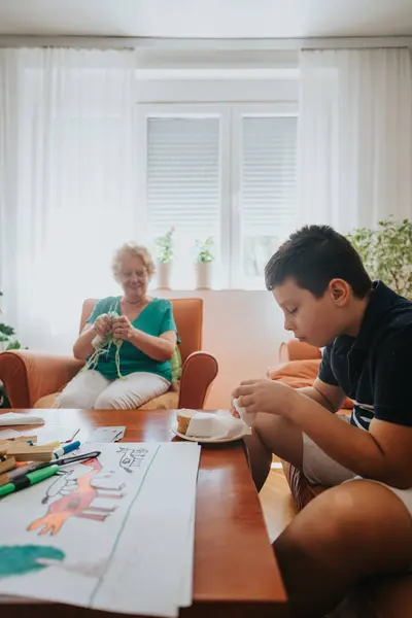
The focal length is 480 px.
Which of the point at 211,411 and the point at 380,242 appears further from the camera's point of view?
the point at 380,242

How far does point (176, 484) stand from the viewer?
0.84m

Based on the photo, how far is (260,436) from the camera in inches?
46.2

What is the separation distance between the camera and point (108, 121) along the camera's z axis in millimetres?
3031

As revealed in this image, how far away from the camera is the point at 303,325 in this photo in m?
1.01

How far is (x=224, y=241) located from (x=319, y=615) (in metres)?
2.66

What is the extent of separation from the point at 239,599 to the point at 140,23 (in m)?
3.11

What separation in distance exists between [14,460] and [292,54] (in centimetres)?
303

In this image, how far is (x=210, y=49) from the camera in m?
3.07

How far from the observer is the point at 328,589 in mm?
752

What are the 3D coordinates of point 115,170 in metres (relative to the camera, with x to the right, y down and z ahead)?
(-0.57, -0.88, 3.03)

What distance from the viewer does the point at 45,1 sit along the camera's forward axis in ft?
8.69

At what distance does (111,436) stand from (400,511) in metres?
0.66

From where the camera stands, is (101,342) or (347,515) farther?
(101,342)

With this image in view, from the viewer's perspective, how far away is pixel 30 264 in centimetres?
303

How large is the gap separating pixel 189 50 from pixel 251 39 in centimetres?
41

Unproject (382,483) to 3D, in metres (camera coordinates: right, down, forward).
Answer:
(0.31, 0.31, 0.84)

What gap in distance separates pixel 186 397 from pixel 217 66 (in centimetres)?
227

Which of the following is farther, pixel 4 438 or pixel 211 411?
pixel 211 411

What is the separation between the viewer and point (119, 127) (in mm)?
3021

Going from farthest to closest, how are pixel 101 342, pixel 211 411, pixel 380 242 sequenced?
pixel 380 242, pixel 101 342, pixel 211 411

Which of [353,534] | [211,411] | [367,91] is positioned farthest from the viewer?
[367,91]

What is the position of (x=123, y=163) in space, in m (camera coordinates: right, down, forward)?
(-0.53, -0.92, 3.02)
